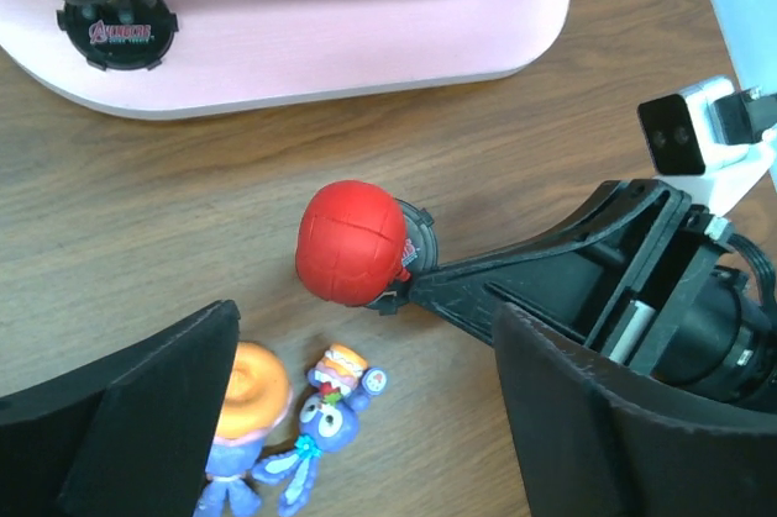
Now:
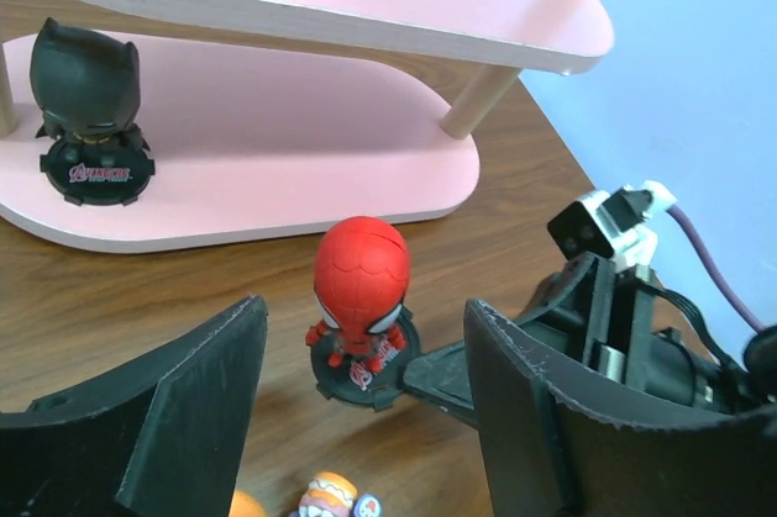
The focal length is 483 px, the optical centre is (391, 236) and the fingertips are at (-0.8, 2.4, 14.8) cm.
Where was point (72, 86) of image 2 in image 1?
out of view
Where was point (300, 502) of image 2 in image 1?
[316, 366]
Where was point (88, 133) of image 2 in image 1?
[85, 2]
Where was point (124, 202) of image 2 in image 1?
[148, 66]
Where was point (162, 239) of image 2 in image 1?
[191, 108]
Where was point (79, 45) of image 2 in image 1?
out of view
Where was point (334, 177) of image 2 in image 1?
[382, 28]
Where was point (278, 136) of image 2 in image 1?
out of view
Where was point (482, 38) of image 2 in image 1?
out of view
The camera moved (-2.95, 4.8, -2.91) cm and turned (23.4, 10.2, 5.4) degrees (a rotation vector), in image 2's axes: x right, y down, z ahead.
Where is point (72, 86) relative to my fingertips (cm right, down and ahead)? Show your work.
In image 1: out of view, so can't triangulate
Estimated depth ~ 21.0 cm
Right of the camera ~ -14.1 cm
Down from the camera ~ -6.6 cm
Offset = (right, down, depth) - fingertips = (-14.1, -6.6, 21.0) - (-0.8, 2.4, 14.8) = (-13.3, -9.0, 6.2) cm
Is that point where the fingertips would close? no
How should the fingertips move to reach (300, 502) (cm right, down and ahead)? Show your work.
In image 1: (316, 366)
Lens distortion: small
Corrected for the turn = (316, 366) rotated by (-23.4, -10.2, -5.4) degrees = (221, 649)
Disparity in y = 649 - 502 = 147 px
Pixels from centre = 649 - 236 = 413 px
Depth = (focal length * move down - pixels from centre * move ahead) / disparity = (483 * 4.8 - 413 * (-2.91)) / 147 = (2318.4 - (-1201.83)) / 147 = 3520.23 / 147 = 23.9 cm
Right of the camera ~ -4.5 cm
Down from the camera ~ 13.4 cm
Offset = (right, down, depth) - fingertips = (-4.5, 13.4, 23.9) - (-0.8, 2.4, 14.8) = (-3.7, 11.0, 9.1) cm
Is that point where the fingertips would close? no
